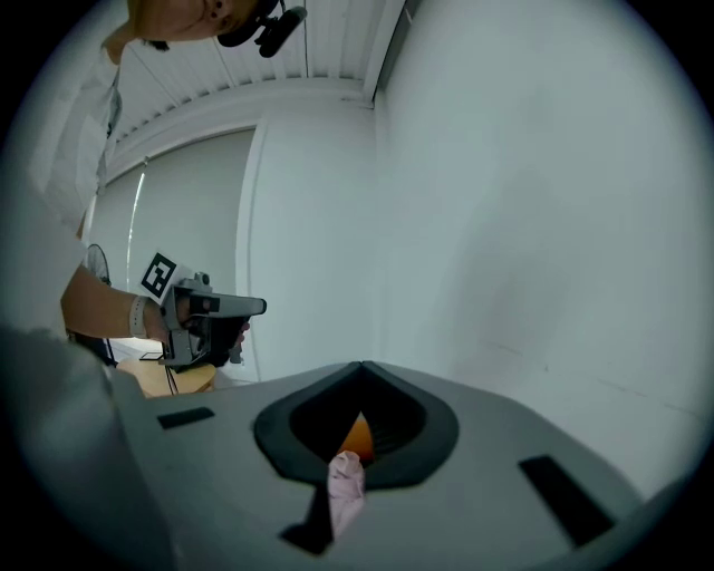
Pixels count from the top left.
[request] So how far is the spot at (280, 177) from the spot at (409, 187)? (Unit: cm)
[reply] 89.2 cm.
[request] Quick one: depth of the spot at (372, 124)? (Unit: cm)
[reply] 108.0 cm.
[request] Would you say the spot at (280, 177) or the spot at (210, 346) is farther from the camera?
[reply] The spot at (280, 177).
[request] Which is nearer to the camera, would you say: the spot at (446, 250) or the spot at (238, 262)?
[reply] The spot at (446, 250).
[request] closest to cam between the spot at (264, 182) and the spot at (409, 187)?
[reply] The spot at (409, 187).
